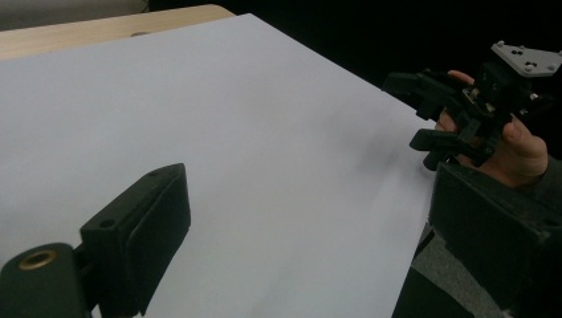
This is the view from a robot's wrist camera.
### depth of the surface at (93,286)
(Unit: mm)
~61 mm

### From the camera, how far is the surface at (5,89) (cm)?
~30.7 cm

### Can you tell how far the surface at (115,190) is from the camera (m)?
~0.265 m

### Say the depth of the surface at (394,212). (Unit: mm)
~346 mm

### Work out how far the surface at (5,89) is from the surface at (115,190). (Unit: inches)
~7.1 in

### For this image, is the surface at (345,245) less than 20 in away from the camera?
yes

